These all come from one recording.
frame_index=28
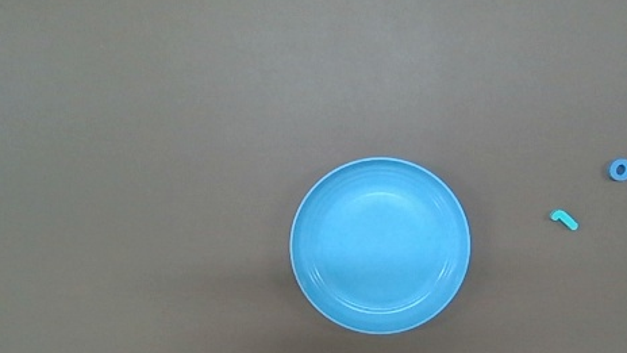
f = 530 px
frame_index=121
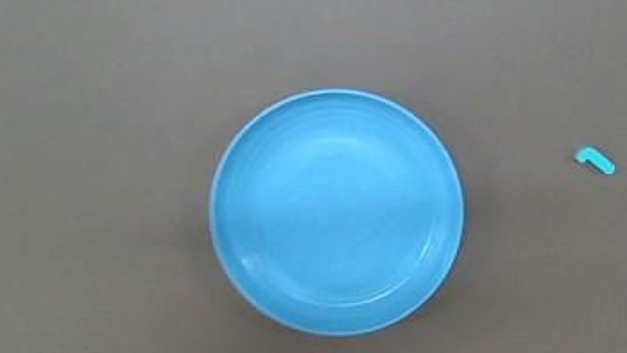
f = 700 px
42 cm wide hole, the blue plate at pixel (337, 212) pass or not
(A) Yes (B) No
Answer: (A) Yes
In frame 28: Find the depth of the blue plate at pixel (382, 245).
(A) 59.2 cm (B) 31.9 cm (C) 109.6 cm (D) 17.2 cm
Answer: (A) 59.2 cm
